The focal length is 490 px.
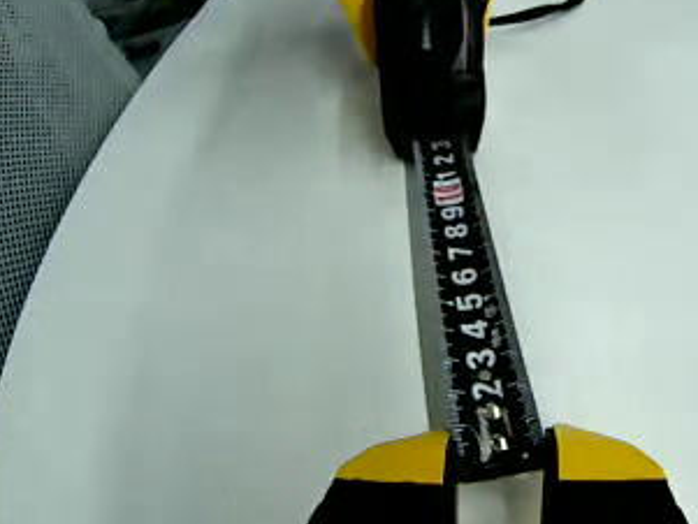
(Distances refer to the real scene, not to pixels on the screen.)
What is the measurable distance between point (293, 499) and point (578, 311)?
111mm

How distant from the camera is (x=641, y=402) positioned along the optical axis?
128mm

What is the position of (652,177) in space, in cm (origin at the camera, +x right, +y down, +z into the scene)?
(13.0, -3.5, 18.0)

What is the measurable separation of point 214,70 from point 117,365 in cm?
20.8

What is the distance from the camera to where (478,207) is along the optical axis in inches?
6.74

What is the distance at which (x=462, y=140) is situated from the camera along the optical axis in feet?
0.630

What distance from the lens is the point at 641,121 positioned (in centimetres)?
20.4

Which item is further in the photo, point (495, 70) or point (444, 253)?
point (495, 70)

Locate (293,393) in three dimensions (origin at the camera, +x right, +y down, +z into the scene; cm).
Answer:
(-2.0, 4.2, 15.6)

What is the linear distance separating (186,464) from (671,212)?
20.5cm

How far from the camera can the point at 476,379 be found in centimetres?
13.0

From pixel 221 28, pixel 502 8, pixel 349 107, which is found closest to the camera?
pixel 349 107

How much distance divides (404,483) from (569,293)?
102 millimetres

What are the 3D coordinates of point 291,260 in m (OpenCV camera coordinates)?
(-0.023, 0.000, 0.190)

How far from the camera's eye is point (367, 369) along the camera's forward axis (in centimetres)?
15.6

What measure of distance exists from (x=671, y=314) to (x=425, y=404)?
0.090 metres

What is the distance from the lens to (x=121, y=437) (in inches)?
6.10

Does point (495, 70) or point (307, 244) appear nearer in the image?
point (307, 244)

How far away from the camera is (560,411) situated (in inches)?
5.24

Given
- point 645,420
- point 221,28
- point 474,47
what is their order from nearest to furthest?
1. point 645,420
2. point 474,47
3. point 221,28

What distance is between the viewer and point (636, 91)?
22.0cm

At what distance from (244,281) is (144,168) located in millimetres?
109
